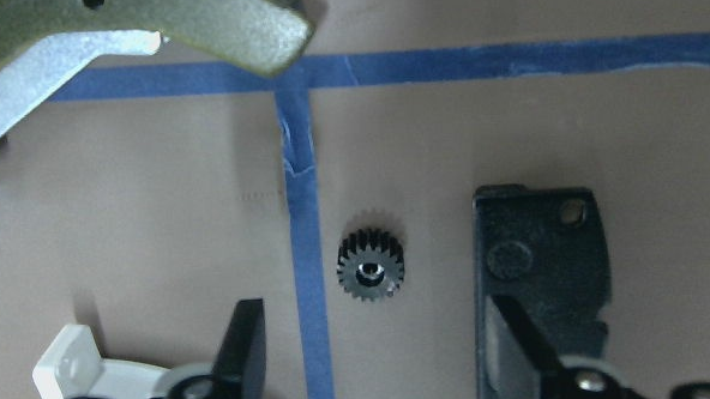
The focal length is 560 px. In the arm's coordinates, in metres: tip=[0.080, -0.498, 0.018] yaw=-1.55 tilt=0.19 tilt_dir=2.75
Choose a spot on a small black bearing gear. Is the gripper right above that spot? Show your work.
Small black bearing gear: pixel (371, 264)
Where the gripper would land: (374, 291)
Offset right in the image ≈ -0.002 m
Offset up in the image ≈ 0.008 m
Image right, in the arm's axes = (cos(yaw), sin(yaw)) = (cos(-1.55), sin(-1.55)) = (0.021, -1.000)
Image up, in the arm's axes = (-sin(yaw), cos(yaw)) = (1.000, 0.021)
Move = offset right × image right + offset up × image up = -0.002 × (0.021, -1.000) + 0.008 × (1.000, 0.021) = (0.008, 0.002) m
Goal = tip + move = (0.080, -0.498) + (0.008, 0.002) = (0.088, -0.496) m
Distance to move = √(0.008² + 0.002²) = 0.008 m
Lined up (within 0.02 m)? 0.008 < 0.02, so yes
